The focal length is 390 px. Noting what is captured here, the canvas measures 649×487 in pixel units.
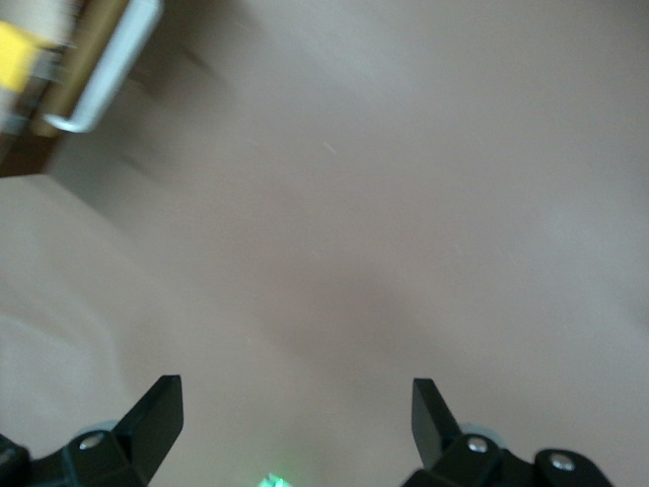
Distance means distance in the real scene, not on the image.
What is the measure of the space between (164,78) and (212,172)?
0.140 m

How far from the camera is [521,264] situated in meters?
0.529

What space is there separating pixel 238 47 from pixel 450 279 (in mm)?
422

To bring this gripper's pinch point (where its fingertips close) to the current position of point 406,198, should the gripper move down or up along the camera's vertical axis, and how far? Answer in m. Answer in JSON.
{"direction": "up", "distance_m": 0.123}

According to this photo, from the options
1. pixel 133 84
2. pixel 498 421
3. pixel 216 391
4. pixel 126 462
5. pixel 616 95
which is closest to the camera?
pixel 126 462

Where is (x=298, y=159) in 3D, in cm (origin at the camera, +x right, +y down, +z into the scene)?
(-3.9, -11.6, 53.3)

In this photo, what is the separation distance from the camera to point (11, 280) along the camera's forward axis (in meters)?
0.625

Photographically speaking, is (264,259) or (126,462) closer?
(126,462)

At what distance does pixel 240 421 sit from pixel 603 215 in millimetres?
610

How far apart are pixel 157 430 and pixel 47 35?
1.535ft

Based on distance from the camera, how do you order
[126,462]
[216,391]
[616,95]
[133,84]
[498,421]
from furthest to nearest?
[216,391] > [498,421] > [133,84] > [616,95] > [126,462]

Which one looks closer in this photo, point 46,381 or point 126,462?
point 126,462

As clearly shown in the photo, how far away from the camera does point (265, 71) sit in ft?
1.685

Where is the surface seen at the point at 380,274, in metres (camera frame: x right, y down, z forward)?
(0.076, 0.041, 0.555)

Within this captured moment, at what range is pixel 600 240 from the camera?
1.678 feet

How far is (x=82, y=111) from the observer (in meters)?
0.425

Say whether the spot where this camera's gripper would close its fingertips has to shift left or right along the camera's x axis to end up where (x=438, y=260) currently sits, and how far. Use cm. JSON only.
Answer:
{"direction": "right", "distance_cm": 16.4}

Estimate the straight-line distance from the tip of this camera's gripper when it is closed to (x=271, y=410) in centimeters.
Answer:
50.9

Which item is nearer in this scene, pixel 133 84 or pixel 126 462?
pixel 126 462

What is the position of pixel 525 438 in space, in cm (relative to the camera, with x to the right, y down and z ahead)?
(29.8, 29.1, 58.4)

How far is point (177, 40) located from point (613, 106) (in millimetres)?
559

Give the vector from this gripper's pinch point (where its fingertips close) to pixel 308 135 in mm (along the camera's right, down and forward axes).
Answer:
(-14, -206, 361)

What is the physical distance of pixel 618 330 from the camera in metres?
0.534

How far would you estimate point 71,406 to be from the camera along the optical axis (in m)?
0.667

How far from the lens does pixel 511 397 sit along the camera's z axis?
57.2 centimetres

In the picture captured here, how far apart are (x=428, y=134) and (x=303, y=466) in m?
0.551

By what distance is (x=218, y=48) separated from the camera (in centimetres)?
51.4
